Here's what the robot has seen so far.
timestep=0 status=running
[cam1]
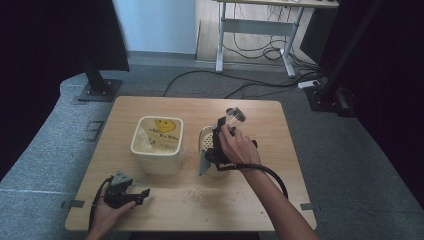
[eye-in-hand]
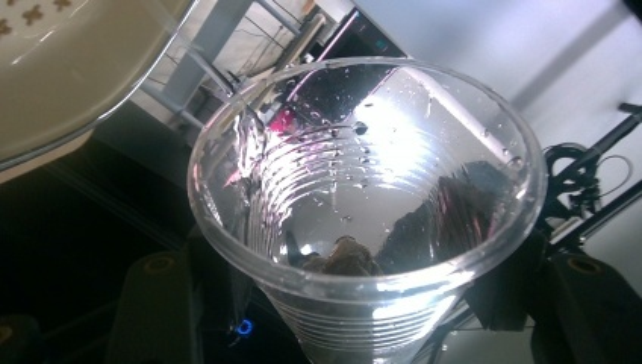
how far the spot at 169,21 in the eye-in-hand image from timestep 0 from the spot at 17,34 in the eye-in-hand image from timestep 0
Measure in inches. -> ~1.9 inches.
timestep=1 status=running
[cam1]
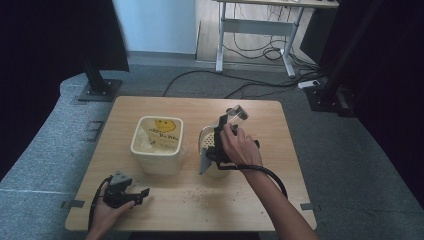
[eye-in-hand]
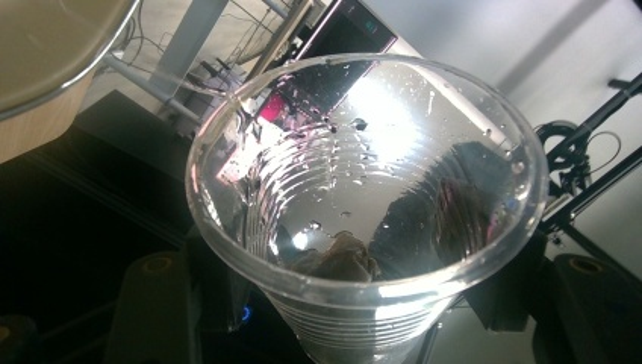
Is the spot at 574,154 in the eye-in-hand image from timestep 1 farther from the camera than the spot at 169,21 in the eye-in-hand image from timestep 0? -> Yes.
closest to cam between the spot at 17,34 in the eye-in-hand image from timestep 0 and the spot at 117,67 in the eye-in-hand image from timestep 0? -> The spot at 17,34 in the eye-in-hand image from timestep 0.
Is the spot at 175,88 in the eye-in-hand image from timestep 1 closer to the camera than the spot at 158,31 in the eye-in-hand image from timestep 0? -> No.
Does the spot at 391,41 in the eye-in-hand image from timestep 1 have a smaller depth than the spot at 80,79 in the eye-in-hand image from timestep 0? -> No.
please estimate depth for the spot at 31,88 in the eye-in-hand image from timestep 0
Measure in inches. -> ~4.5 inches.
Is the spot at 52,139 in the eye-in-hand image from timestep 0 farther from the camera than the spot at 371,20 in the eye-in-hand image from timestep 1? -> No.
